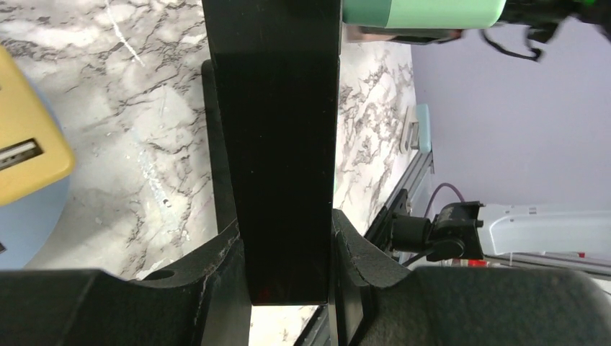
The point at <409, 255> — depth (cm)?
It's 54.9 centimeters away.
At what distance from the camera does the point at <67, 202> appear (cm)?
Around 15.4 centimeters.
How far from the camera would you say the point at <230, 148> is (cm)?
That's 8.7 centimeters.
